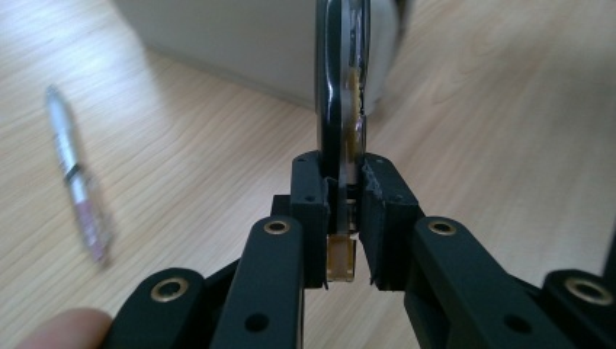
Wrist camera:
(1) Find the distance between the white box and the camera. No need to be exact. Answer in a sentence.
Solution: That's 19 centimeters.
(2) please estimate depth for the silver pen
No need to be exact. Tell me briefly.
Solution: Around 17 centimeters.
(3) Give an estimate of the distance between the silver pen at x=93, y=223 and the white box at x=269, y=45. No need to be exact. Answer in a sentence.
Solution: My estimate is 14 centimeters.
